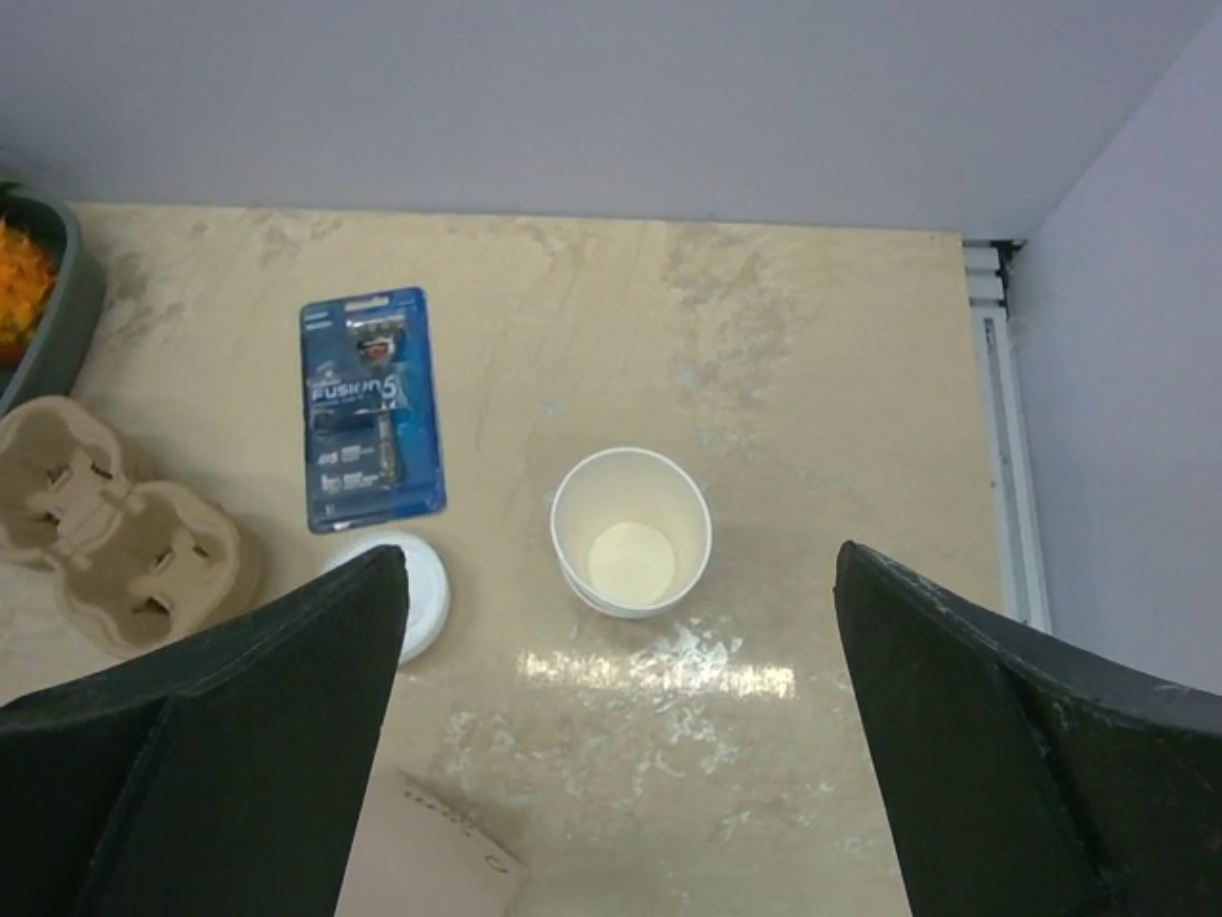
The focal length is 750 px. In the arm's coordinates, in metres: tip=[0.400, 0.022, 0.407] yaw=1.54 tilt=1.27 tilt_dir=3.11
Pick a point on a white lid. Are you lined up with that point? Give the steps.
White lid: at (426, 574)
Going straight down, the gripper lands at: (635, 719)
Offset right in the image ≈ -0.147 m
Offset up in the image ≈ 0.097 m
Image right, in the arm's axes = (cos(yaw), sin(yaw)) = (cos(1.54), sin(1.54)) = (0.031, 1.000)
Image up, in the arm's axes = (-sin(yaw), cos(yaw)) = (-1.000, 0.031)
Move = offset right × image right + offset up × image up = -0.147 × (0.031, 1.000) + 0.097 × (-1.000, 0.031) = (-0.102, -0.144) m
Goal = tip + move = (0.400, 0.022) + (-0.102, -0.144) = (0.298, -0.122) m
Length of the move = √((-0.102)² + (-0.144)²) = 0.176 m
Lined up (within 0.02 m)? 0.176 ≥ 0.02, so no
